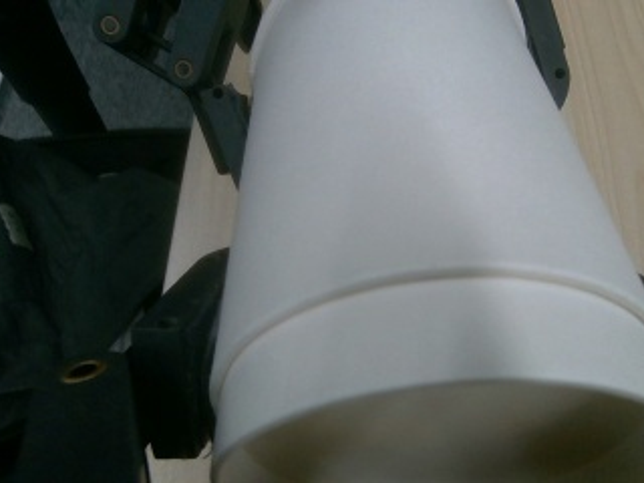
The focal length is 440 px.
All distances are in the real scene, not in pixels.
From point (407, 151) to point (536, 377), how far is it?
0.113 feet

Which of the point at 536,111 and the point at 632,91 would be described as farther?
the point at 632,91

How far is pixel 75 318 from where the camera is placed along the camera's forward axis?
0.919 ft

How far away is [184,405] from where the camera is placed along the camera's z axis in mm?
70

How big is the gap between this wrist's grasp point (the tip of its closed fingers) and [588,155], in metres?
0.17

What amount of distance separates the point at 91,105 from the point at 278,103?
46.6 centimetres

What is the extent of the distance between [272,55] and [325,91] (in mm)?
24

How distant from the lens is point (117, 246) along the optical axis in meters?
0.30

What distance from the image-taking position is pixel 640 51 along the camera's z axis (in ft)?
0.81

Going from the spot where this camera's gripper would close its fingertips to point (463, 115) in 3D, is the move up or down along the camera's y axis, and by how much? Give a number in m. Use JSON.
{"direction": "up", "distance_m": 0.026}

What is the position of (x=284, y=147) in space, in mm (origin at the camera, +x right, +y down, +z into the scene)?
(-6, -16, 75)

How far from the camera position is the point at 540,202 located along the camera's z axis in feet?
0.19

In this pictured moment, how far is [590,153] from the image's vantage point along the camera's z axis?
0.732 feet

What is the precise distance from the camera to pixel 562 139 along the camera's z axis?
0.07 metres

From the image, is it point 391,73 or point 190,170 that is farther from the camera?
point 190,170

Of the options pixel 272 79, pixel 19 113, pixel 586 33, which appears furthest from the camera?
pixel 19 113

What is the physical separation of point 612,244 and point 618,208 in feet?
0.61

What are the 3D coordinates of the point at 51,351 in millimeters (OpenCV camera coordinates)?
(-158, 64, 271)

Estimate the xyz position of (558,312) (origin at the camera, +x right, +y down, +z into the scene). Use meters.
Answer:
(0.029, 0.009, 0.050)

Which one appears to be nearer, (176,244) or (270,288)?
(270,288)

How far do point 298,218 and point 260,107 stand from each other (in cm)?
3.5

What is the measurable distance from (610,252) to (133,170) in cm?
34.6

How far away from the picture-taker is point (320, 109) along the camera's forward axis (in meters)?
0.07

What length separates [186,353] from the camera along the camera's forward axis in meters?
0.07

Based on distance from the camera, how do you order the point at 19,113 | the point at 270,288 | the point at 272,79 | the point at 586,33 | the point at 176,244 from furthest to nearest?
1. the point at 19,113
2. the point at 586,33
3. the point at 176,244
4. the point at 272,79
5. the point at 270,288

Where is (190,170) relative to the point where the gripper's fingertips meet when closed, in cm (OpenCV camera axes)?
(-8.6, -4.3, 12.1)

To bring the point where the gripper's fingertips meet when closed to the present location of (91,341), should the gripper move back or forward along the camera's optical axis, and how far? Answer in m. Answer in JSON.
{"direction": "forward", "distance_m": 0.163}
